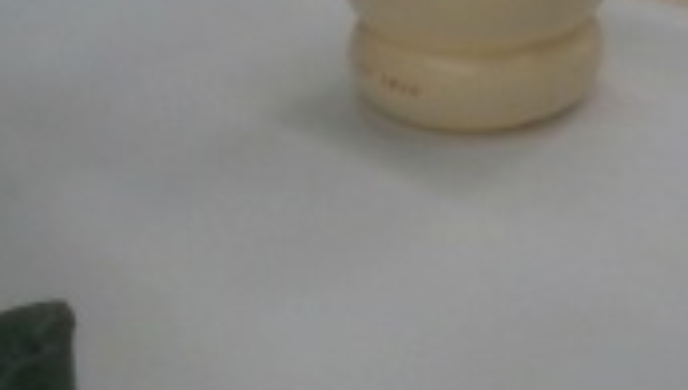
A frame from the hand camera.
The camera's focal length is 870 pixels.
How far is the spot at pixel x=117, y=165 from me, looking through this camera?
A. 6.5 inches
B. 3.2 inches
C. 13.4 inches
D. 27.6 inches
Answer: C
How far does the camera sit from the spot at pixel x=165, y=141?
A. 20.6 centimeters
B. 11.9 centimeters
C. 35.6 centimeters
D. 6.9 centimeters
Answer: C
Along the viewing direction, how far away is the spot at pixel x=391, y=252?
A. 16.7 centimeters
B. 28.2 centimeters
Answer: B
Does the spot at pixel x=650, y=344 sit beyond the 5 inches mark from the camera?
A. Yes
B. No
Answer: A
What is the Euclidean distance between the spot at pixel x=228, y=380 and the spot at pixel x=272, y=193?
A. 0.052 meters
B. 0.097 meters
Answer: B
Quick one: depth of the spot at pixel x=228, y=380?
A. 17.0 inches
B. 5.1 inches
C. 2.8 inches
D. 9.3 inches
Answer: D
